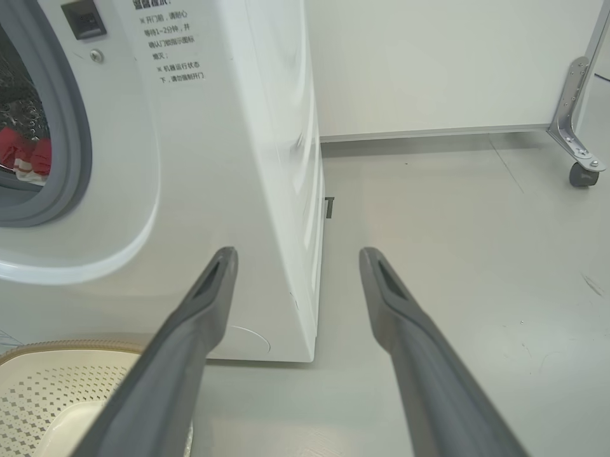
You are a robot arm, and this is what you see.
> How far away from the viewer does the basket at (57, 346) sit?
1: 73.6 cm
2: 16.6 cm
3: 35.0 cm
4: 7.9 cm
3
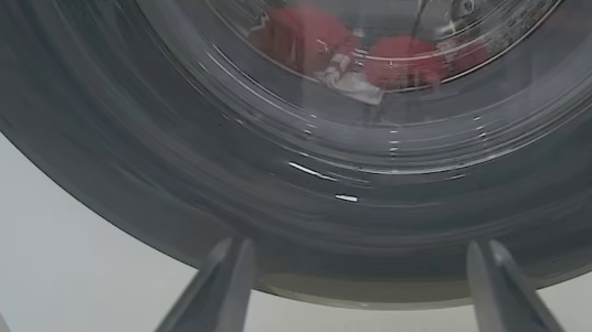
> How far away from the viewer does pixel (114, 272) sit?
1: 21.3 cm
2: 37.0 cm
2
